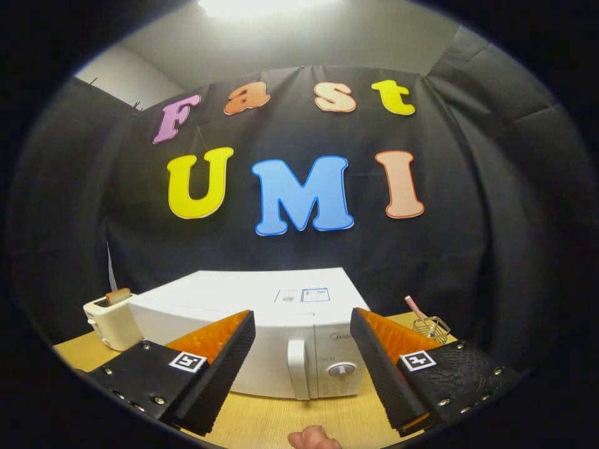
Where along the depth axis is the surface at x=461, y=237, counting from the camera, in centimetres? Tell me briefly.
In camera coordinates, the surface at x=461, y=237 has a depth of 54.8 centimetres.

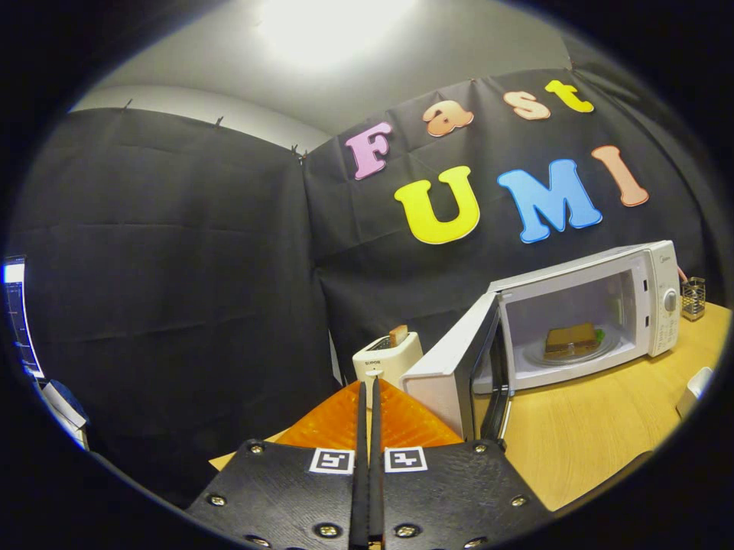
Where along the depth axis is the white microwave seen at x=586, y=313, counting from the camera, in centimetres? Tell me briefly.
In camera coordinates, the white microwave seen at x=586, y=313 has a depth of 39.3 centimetres.

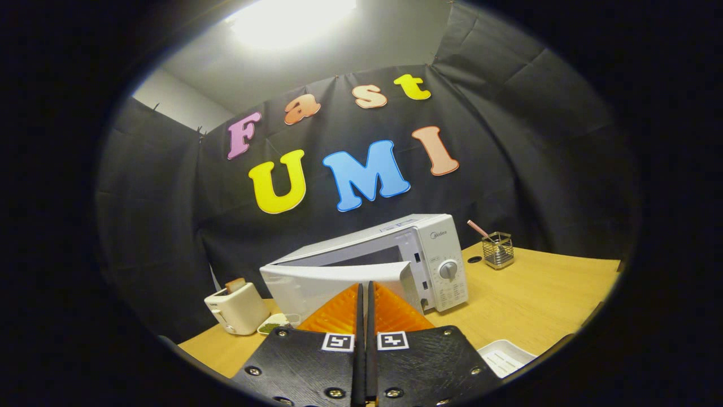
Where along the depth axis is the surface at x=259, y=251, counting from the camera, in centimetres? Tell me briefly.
In camera coordinates, the surface at x=259, y=251 has a depth of 73.8 centimetres.

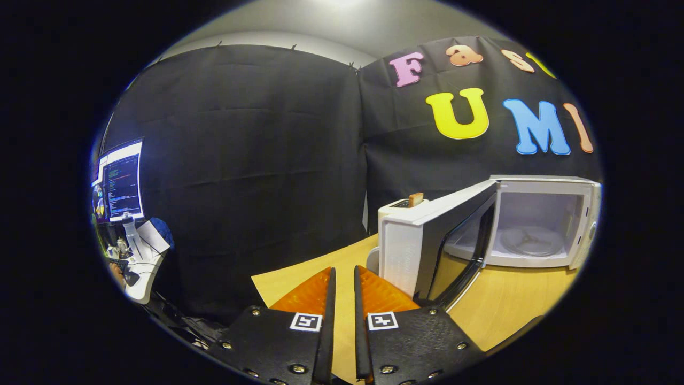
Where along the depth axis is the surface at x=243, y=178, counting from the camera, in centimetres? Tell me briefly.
In camera coordinates, the surface at x=243, y=178 has a depth of 64.4 centimetres.

